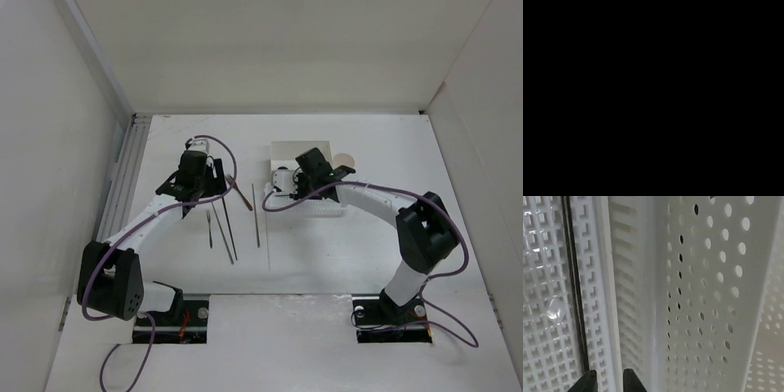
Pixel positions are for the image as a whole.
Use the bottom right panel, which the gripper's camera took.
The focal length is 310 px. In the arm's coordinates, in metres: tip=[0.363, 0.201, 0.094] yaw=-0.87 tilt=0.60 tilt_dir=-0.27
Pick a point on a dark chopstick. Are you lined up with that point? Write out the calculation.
Dark chopstick: at (573, 279)
Spot straight below the gripper: (564, 323)
Offset right in the image ≈ 0.009 m
Offset up in the image ≈ 0.028 m
Image right, in the arm's axes = (cos(yaw), sin(yaw)) = (cos(-0.87), sin(-0.87)) = (0.645, -0.764)
Image up, in the arm's axes = (-sin(yaw), cos(yaw)) = (0.764, 0.645)
Move = offset right * image right + offset up * image up = 0.009 * (0.645, -0.764) + 0.028 * (0.764, 0.645) = (0.027, 0.011) m
Goal = tip + move = (0.363, 0.201) + (0.027, 0.011) = (0.390, 0.212) m
Length of the move = sqrt(0.027^2 + 0.011^2) = 0.029 m
Lined up (within 0.02 m)? 0.029 >= 0.02, so no
